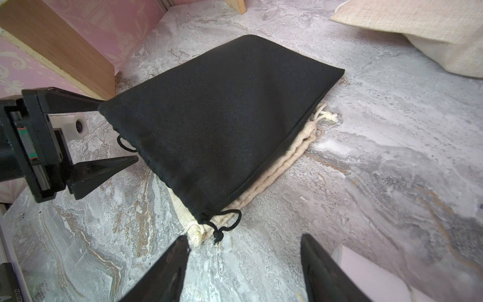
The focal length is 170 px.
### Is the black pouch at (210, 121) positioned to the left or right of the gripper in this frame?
In the photo, the black pouch at (210, 121) is found to the left of the gripper.

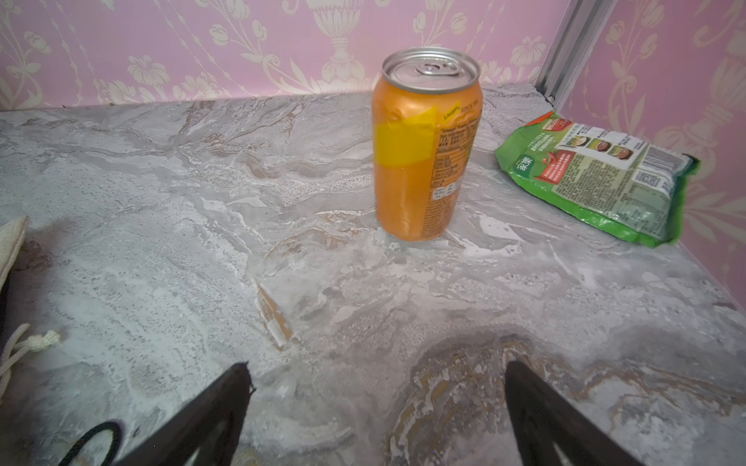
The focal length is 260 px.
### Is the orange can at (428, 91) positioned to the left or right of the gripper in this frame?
In the photo, the orange can at (428, 91) is found to the right of the gripper.

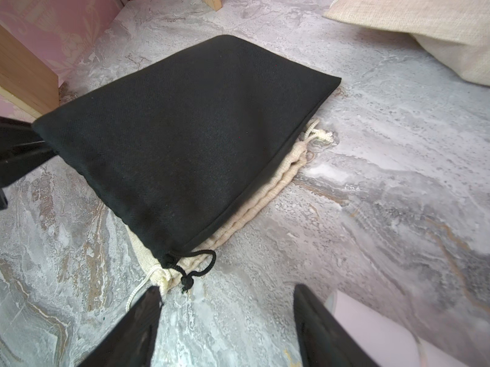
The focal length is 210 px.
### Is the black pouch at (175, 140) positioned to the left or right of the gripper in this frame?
In the photo, the black pouch at (175, 140) is found to the left of the gripper.

